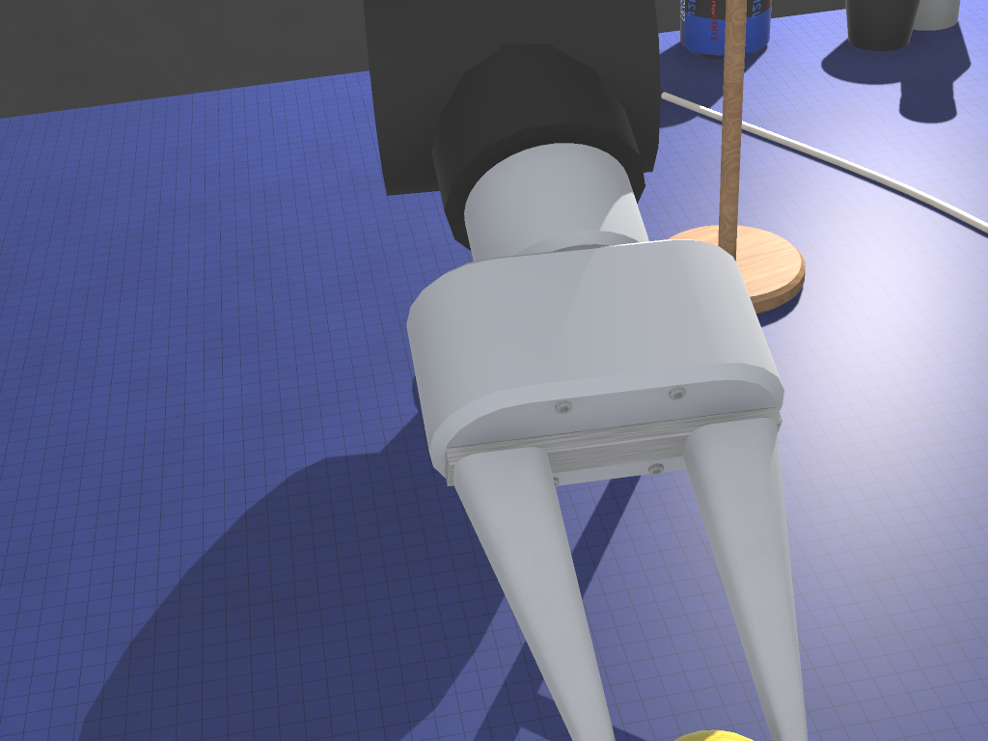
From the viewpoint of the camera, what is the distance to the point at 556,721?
59.5 centimetres

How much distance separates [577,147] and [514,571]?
0.485 feet

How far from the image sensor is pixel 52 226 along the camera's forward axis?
3.354 ft

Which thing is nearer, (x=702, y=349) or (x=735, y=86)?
(x=702, y=349)

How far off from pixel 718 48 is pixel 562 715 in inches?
36.94

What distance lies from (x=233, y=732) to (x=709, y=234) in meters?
0.484

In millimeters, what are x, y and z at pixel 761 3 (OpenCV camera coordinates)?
(236, -323, 1179)

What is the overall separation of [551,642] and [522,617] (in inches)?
0.47

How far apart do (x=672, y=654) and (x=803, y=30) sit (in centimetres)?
79.7

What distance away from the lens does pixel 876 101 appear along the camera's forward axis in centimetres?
110.9

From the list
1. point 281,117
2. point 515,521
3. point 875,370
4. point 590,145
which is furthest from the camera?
point 281,117

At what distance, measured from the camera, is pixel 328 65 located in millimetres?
1582

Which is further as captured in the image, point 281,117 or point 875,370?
point 281,117

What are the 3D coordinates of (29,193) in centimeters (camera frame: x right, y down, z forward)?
(-37.2, -14.2, 107.2)

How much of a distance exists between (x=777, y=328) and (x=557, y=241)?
45.5 cm

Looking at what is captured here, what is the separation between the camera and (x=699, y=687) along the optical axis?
0.606 meters

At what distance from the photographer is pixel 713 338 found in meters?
0.395

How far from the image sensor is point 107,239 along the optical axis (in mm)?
998

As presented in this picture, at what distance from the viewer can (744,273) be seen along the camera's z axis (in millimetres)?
872

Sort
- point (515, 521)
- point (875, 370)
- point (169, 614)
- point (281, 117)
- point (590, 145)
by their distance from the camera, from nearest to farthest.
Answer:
1. point (515, 521)
2. point (590, 145)
3. point (169, 614)
4. point (875, 370)
5. point (281, 117)

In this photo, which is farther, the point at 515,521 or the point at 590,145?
the point at 590,145

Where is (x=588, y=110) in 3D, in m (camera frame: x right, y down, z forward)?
(0.031, -0.086, 0.443)

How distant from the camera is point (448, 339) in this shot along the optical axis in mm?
398
